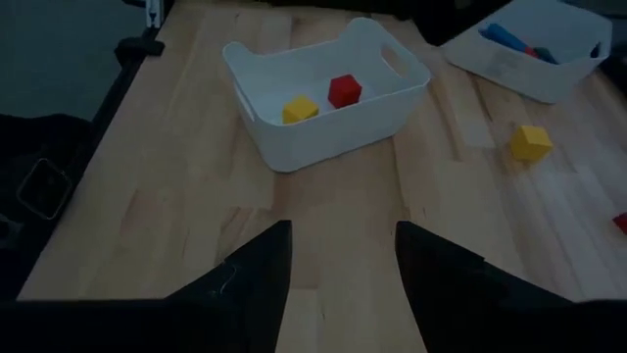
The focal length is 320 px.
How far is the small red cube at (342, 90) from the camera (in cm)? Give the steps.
Physical span ≈ 4.2 cm
Edges: (328, 95), (360, 85)
Span in the image = √((360 - 328)² + (95 - 85)²) = 34 px
Depth = focal length × physical span / span in the image = 320 × 4.2 / 34 = 39.5 cm
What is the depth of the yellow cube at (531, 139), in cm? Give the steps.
Physical span ≈ 4.3 cm
Edges: (531, 126), (531, 161)
Span in the image = 161 - 126 = 35 px
Depth = focal length × physical span / span in the image = 320 × 4.3 / 35 = 39.3 cm
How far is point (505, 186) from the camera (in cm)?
36.6
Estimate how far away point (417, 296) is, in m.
0.09
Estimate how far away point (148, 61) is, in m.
0.44
